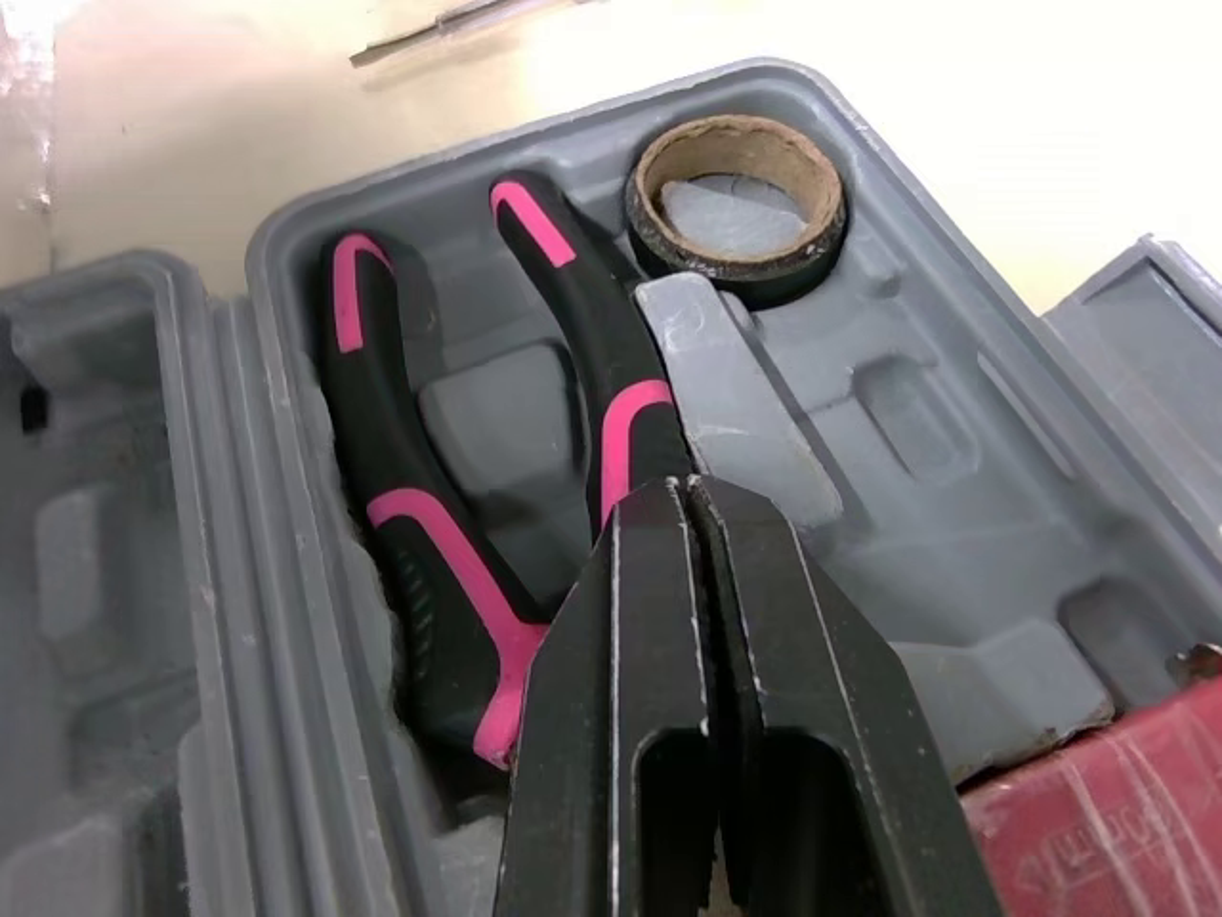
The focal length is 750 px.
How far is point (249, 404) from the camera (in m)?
0.118
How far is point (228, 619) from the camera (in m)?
0.105
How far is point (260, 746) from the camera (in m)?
0.096
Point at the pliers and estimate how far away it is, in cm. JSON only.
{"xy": [472, 625], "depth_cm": 10.5}
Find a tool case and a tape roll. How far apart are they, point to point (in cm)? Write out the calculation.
Tool case: pixel (210, 755), depth: about 9.8 cm
Tape roll: pixel (728, 144), depth: about 14.6 cm
Offset in the image plane: about 12.6 cm
Depth offset = 14.6 - 9.8 = 4.8 cm
Distance = sqrt(offset in the image plane^2 + depth offset^2) = sqrt(12.6^2 + 4.8^2) = 13.5 cm
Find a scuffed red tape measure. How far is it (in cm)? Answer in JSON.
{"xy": [1104, 826], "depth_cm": 8.6}
